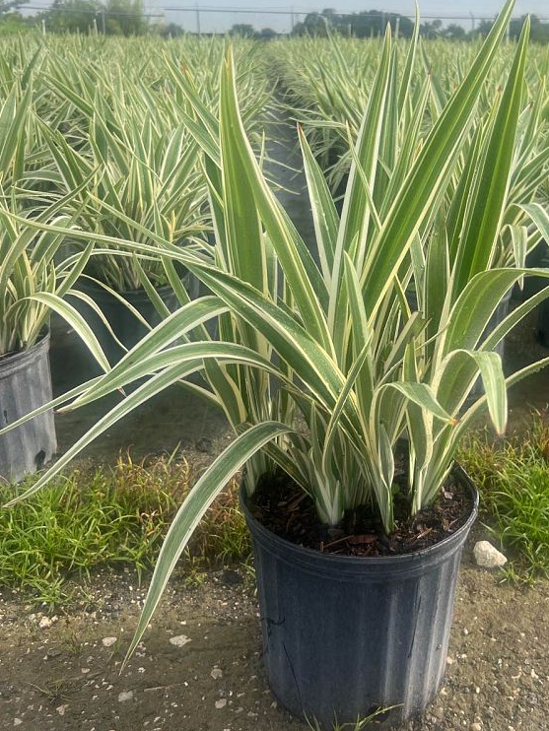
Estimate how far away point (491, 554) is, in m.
1.332
